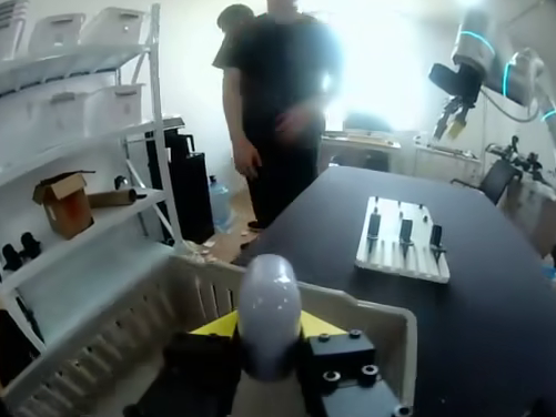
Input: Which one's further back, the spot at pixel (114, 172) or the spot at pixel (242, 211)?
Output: the spot at pixel (242, 211)
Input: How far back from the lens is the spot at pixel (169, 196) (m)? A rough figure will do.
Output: 1.29 m
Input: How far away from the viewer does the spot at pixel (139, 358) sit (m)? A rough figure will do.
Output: 0.17 m
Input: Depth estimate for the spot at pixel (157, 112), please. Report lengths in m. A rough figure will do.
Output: 1.08 m
